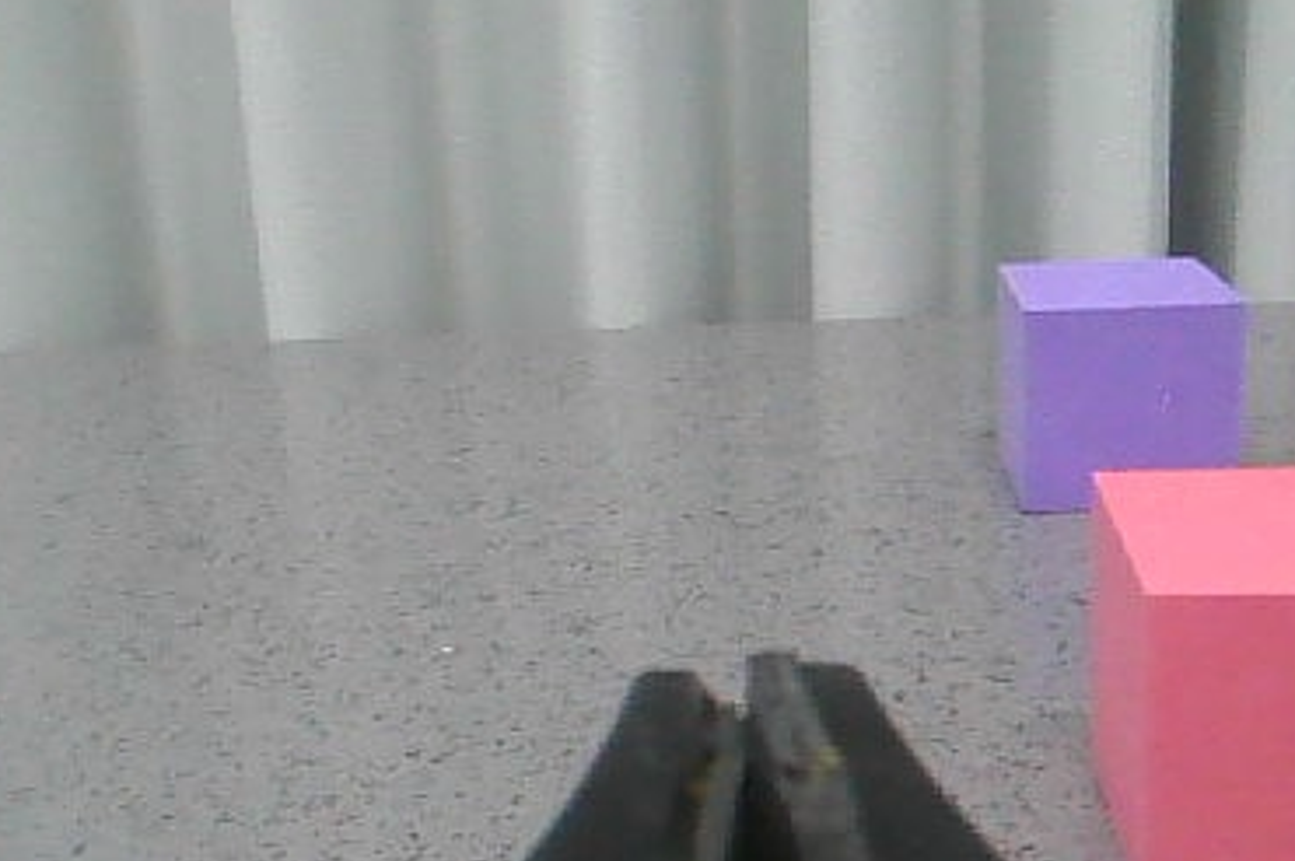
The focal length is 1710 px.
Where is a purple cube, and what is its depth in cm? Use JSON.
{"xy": [1121, 348], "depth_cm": 47.3}
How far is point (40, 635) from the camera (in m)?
0.435
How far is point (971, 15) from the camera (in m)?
0.703
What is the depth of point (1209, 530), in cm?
30.6
